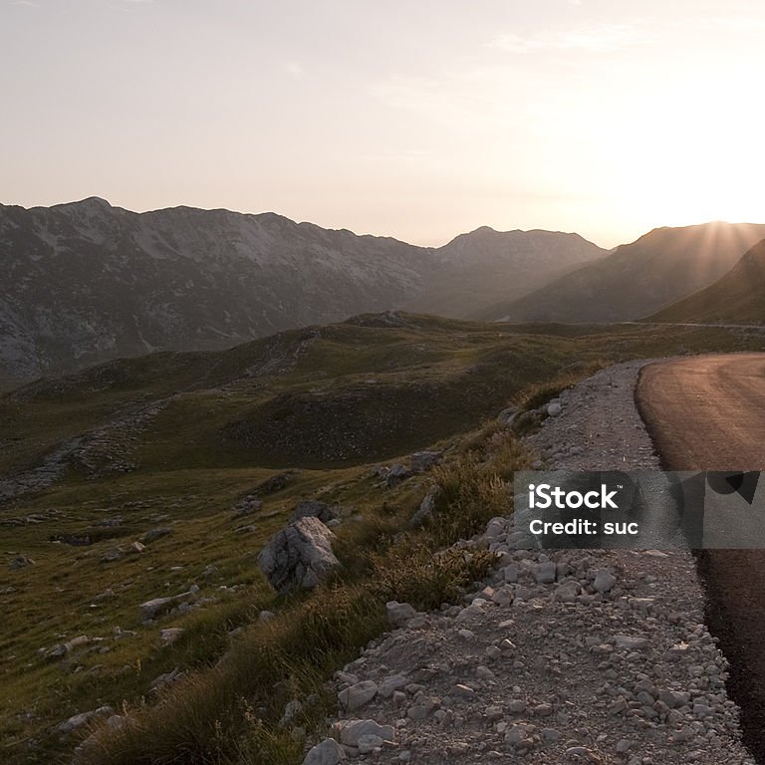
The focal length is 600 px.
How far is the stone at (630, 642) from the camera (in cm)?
660.9
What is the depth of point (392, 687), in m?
6.426
